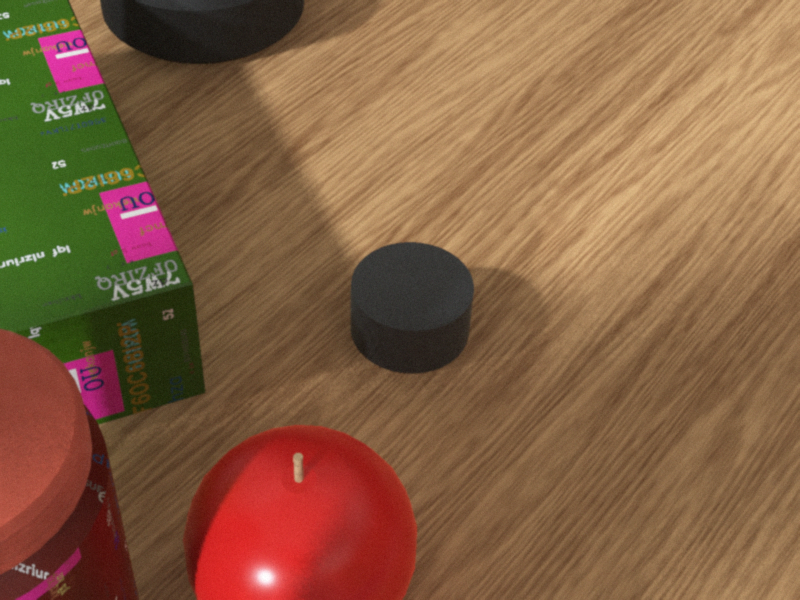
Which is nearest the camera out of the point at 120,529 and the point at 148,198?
point at 120,529
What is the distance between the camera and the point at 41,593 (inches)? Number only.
11.5
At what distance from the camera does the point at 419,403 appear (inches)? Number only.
18.0
